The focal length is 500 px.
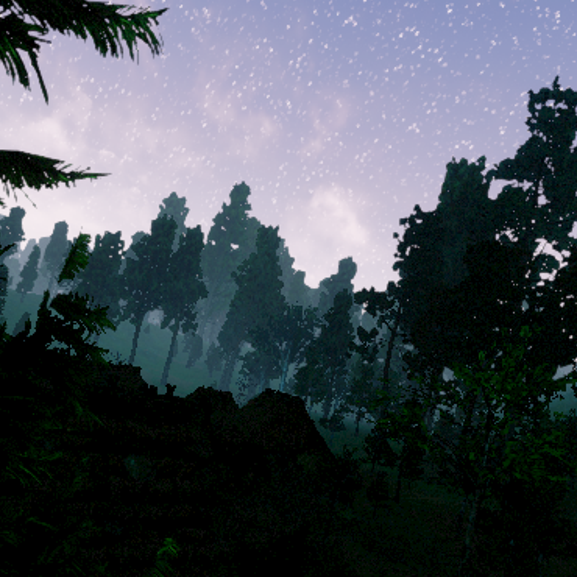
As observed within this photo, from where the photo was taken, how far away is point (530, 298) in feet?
198

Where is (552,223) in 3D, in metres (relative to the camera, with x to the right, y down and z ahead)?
(40.20, -9.56, 76.68)

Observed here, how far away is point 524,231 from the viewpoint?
7523 cm

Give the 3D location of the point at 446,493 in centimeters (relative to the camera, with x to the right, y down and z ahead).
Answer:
(1788, 2331, 5468)

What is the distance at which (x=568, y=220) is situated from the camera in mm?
75507

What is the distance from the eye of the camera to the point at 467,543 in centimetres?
2528

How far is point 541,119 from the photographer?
263 ft

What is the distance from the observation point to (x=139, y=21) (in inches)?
61.0

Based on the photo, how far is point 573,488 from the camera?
6050 centimetres

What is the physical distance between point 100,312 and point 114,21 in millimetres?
973

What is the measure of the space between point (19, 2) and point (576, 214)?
91.0 meters

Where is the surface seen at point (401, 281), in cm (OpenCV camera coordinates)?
(1749, -82, 7751)

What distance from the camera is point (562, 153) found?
7738cm

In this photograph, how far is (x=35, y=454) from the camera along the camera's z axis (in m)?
1.67
